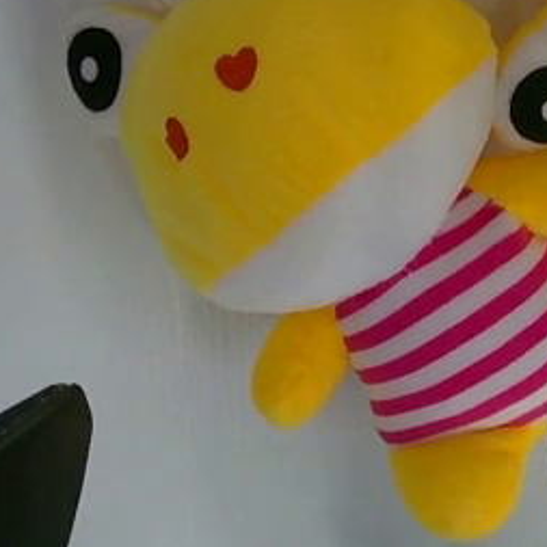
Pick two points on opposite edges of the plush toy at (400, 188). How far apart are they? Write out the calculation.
Real size ~ 10.7 cm
Edges: (278, 324), (518, 58)
Size in pixels = sqrt((518 - 278)**2 + (324 - 58)**2) = 358 px
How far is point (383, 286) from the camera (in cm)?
23.9
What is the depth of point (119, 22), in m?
0.243
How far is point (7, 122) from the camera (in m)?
0.292
